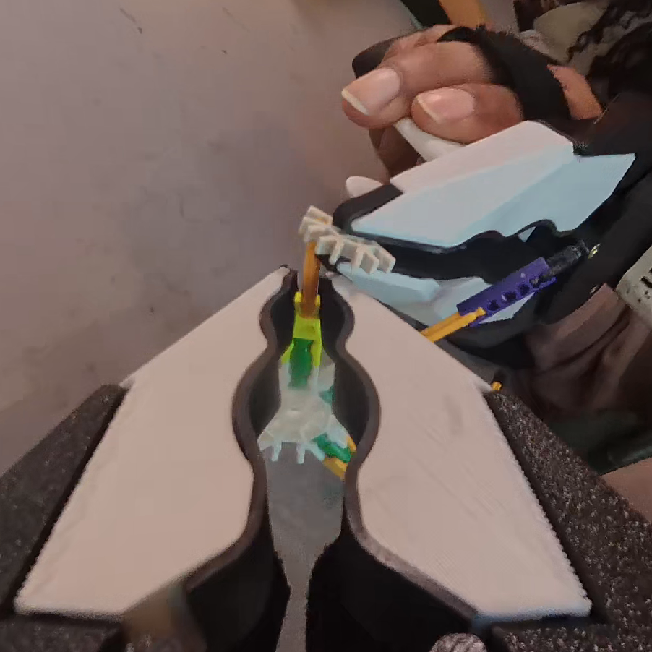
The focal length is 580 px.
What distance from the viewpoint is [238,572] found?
0.225 ft

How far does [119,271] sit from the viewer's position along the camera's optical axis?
0.174 metres

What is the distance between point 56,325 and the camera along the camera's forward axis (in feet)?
0.493

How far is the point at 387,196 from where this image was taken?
0.127 meters

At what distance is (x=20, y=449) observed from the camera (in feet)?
0.428

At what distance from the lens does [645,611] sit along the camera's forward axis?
0.064 m

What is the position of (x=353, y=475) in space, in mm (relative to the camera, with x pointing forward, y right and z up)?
(84, 4, -22)

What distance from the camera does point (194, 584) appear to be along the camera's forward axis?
65 millimetres

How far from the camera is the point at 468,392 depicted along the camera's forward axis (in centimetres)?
9.6

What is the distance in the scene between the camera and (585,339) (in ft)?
1.378
